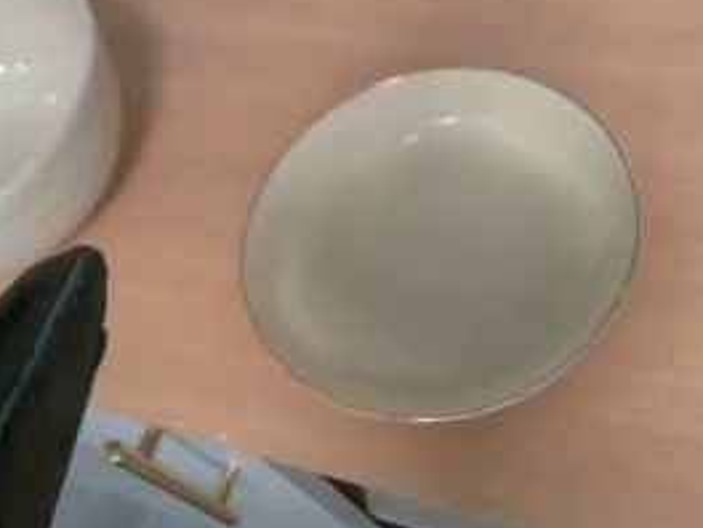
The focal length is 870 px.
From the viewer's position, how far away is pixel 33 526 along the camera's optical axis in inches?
3.59

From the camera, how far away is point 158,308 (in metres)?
0.33

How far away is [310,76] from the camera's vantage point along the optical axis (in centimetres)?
37.8

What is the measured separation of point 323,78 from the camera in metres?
0.38

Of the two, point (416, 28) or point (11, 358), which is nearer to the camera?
point (11, 358)

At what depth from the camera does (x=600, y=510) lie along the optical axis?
10.05 inches

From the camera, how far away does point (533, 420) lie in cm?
27.4

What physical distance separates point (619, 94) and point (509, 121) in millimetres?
44

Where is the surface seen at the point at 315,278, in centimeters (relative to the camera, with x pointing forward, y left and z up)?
(32.1, 1.3, -0.6)

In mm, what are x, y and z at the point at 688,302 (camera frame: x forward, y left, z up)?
(283, -111, -13)

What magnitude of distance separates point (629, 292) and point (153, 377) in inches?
6.72

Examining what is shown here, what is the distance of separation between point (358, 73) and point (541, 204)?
0.10 metres

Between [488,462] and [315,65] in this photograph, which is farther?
[315,65]

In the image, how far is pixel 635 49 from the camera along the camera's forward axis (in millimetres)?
344

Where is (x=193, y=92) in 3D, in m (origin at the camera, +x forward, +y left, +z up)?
(0.390, 0.070, 0.076)

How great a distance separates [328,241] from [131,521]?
2.926 feet

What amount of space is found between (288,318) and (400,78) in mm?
108

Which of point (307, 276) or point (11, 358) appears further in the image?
point (307, 276)

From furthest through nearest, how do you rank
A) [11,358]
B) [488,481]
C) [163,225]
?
[163,225] > [488,481] > [11,358]

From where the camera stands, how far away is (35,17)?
1.267 ft

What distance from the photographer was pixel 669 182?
0.31 m

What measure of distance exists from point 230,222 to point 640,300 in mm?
158

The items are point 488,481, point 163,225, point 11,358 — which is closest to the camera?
point 11,358
